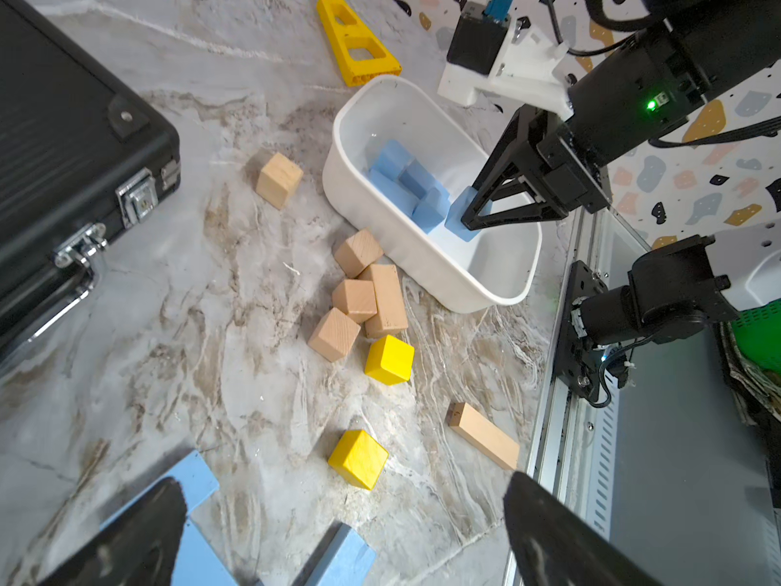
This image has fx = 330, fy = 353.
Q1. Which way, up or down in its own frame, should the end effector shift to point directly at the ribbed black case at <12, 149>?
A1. up

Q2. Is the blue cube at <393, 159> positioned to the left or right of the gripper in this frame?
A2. right

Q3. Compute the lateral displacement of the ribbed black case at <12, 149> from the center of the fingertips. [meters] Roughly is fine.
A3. left 0.18m

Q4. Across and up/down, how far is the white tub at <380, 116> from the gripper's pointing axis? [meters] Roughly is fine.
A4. right 0.04m, up 0.10m

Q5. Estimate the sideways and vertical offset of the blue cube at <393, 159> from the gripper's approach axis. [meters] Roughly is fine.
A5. right 0.05m, up 0.06m

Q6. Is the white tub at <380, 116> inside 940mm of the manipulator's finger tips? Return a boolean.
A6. true

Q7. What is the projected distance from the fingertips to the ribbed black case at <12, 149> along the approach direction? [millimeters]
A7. 138mm

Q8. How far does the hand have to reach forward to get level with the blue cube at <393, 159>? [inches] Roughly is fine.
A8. 13in

